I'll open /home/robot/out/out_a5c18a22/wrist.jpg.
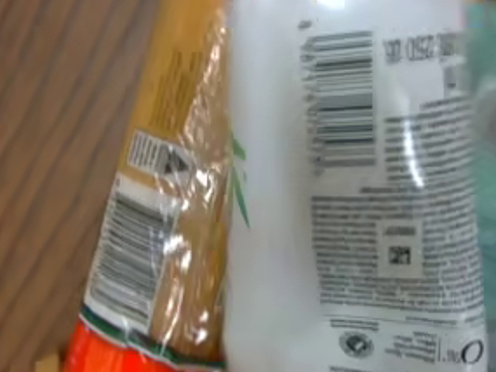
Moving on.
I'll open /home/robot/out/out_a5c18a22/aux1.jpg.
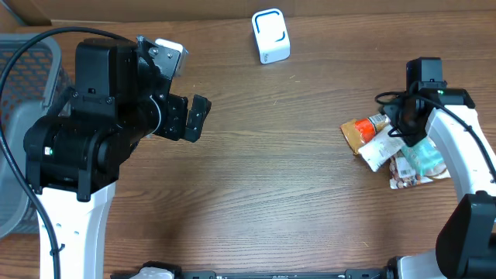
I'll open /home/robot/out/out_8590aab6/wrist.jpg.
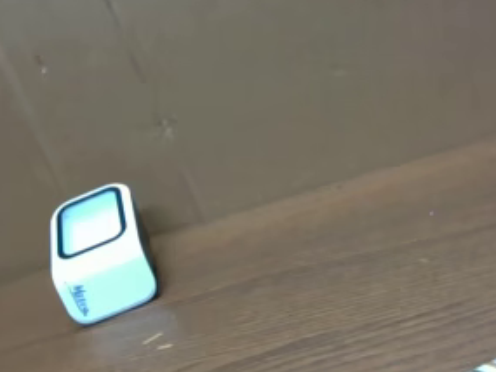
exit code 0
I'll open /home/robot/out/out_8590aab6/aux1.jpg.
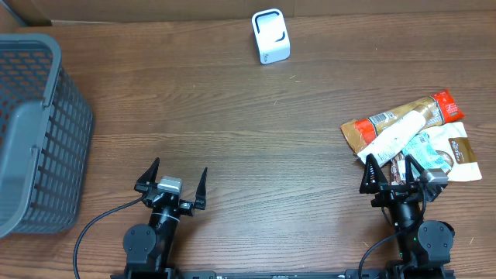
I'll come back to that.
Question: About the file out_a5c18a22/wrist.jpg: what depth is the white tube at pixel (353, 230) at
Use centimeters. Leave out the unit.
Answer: 12.7

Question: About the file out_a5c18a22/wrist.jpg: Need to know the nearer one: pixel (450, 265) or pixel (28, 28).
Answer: pixel (450, 265)

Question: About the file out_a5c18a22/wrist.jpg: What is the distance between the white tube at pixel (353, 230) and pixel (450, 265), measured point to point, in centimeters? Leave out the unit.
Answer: 2.2

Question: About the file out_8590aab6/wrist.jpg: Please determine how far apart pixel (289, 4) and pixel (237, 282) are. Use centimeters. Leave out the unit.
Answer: 27.5

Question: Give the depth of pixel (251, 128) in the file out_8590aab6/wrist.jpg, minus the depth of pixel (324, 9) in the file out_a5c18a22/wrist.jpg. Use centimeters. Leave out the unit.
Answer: 50.6

